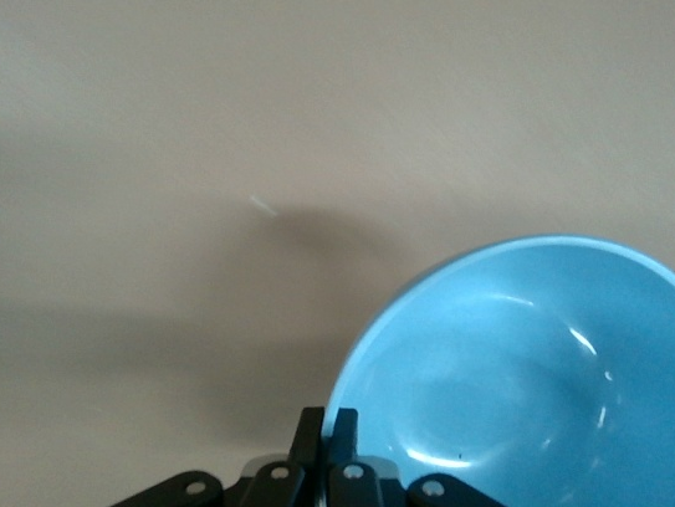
The camera's distance to the spot at (658, 327) comes out to 16cm.
The z-distance from the camera to the spot at (139, 148) is 22cm.
The spot at (584, 170) is at a depth of 26cm.
The estimated distance from the spot at (313, 251) to the spot at (658, 327) is 15cm.
The spot at (85, 388) appears at a camera distance of 24cm.
Between the spot at (264, 86) and the spot at (139, 148), the distance is 6cm.
From where the picture was taken, the spot at (660, 98) is about 26cm away.
Along the camera's viewing axis, the spot at (264, 86) is 22cm out.
